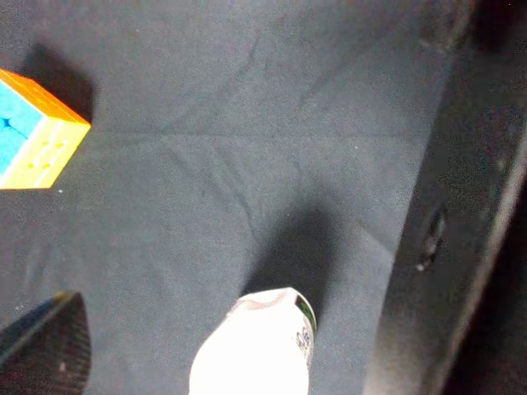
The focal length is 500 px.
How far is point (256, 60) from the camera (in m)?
0.338
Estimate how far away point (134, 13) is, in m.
0.350
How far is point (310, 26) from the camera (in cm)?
33.2
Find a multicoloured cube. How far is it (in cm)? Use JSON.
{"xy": [33, 132], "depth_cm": 30.3}
